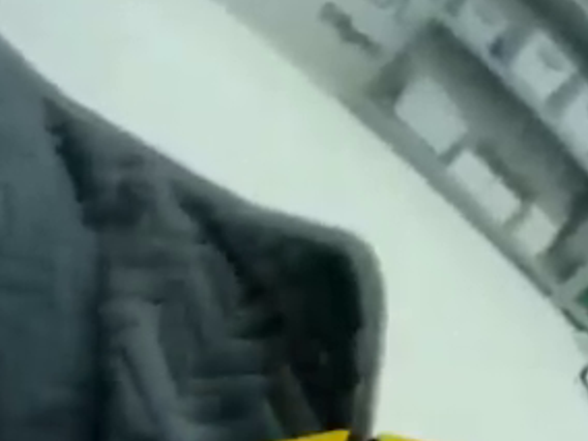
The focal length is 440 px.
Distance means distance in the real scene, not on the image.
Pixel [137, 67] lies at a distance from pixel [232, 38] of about 433 millimeters.
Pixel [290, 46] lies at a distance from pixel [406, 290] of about 2523 millimeters.
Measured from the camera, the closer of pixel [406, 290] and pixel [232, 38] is pixel [406, 290].
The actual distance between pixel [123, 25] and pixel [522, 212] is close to 2294 millimeters.
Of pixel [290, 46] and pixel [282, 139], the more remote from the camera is pixel [290, 46].
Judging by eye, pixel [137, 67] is 351 millimeters from the camera.
